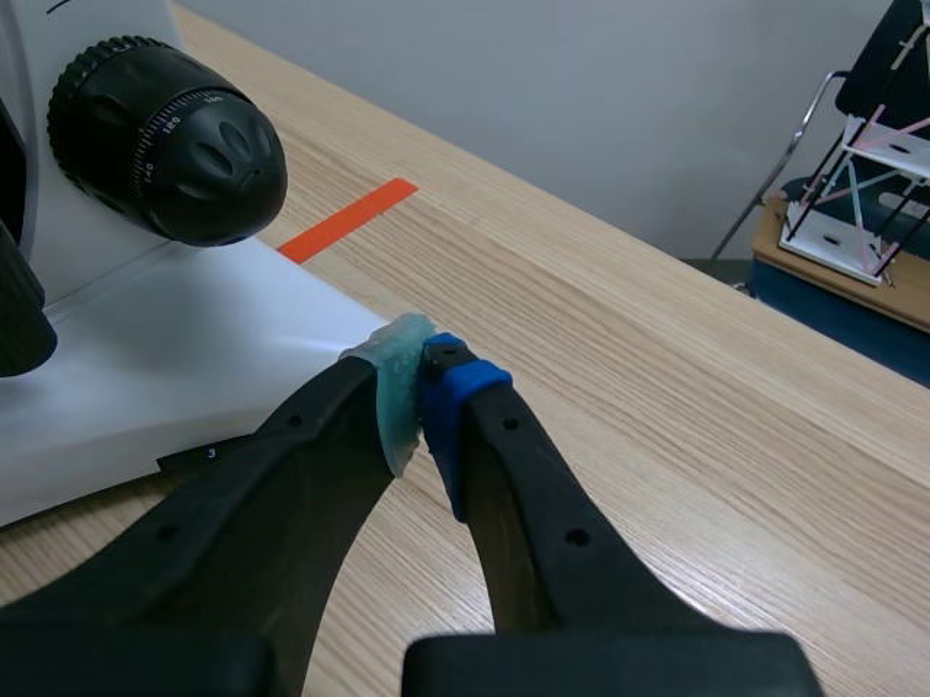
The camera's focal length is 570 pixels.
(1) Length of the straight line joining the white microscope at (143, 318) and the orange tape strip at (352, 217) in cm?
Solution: Somewhere around 18.0 centimetres.
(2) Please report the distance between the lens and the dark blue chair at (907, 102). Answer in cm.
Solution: 78.4 centimetres.
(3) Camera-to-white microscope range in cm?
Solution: Roughly 21.3 centimetres.
